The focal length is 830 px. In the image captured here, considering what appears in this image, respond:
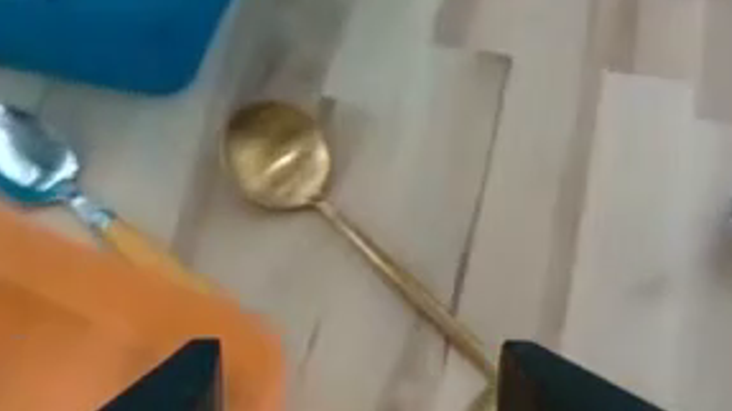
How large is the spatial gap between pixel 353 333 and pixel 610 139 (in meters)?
0.152

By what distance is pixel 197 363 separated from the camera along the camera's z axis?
94mm

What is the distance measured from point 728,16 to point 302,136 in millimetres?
224

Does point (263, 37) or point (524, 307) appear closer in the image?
point (524, 307)

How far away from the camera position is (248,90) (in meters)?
0.417

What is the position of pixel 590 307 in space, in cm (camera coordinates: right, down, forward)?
(9.3, 4.3, 35.4)

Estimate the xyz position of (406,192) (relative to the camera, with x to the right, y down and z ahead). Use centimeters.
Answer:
(1.8, -0.6, 38.5)

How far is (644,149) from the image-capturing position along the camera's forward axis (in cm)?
39.3

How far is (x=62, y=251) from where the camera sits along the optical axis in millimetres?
319

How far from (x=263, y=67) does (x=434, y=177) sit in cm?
10.8

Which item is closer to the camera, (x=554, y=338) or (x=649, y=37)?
(x=554, y=338)

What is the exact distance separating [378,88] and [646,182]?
132 mm

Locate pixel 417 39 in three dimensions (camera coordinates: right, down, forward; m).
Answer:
(0.025, -0.085, 0.431)

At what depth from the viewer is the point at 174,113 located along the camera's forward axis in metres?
0.412

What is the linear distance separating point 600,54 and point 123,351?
0.883 ft

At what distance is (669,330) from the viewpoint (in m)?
0.348

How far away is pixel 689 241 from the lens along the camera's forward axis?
369 mm

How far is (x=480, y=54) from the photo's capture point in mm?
424

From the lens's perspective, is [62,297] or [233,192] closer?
[62,297]

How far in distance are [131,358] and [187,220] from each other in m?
0.070

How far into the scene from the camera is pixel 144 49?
382 millimetres

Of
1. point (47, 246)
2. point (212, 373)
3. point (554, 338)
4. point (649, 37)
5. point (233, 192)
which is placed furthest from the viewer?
point (649, 37)

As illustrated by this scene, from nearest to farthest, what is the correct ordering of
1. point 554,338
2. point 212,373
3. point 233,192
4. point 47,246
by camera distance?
point 212,373
point 47,246
point 554,338
point 233,192
